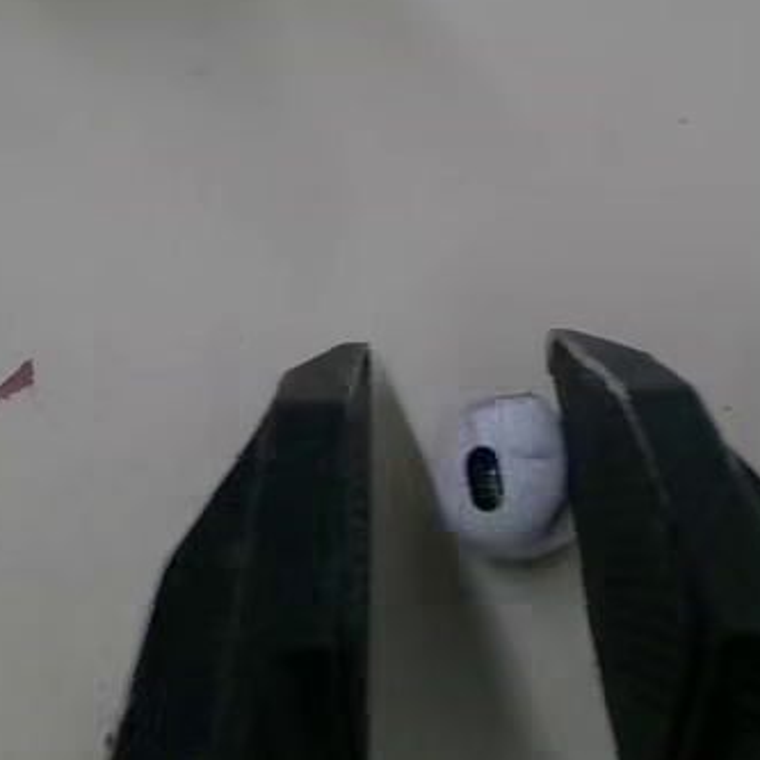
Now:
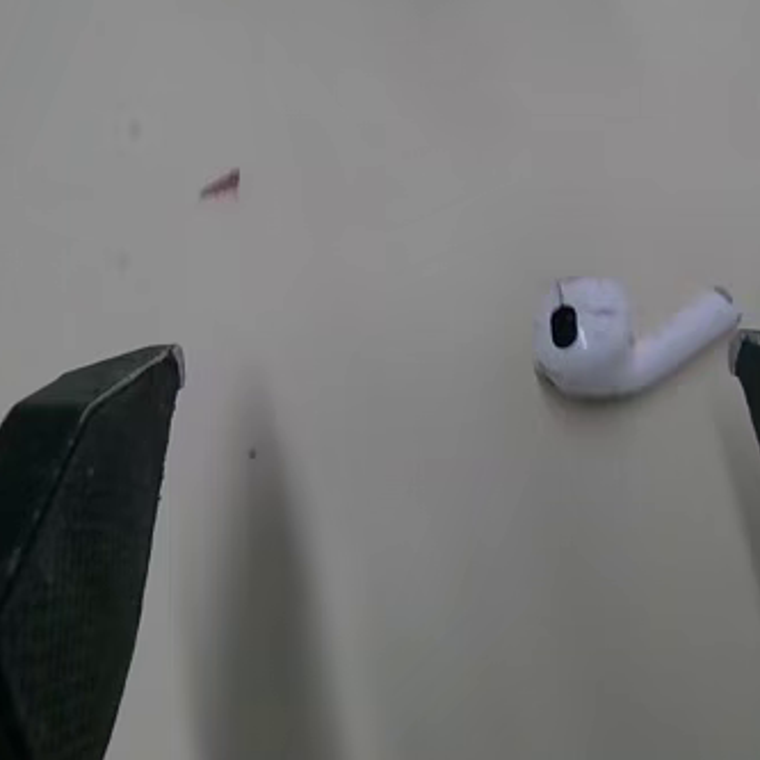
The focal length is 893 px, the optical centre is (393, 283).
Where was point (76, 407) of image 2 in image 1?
on the gripper
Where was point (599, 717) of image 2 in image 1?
out of view
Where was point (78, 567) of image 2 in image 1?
on the gripper
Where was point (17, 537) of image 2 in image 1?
on the gripper
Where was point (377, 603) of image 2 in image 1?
out of view
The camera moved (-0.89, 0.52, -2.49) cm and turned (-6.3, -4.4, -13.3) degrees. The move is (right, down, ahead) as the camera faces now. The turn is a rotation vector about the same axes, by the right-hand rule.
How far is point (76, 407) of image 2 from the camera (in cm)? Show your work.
In image 1: it moves with the camera, so can't triangulate
Estimated depth: about 7.6 cm
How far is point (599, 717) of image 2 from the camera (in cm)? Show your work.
In image 1: out of view, so can't triangulate
Estimated depth: about 11.6 cm
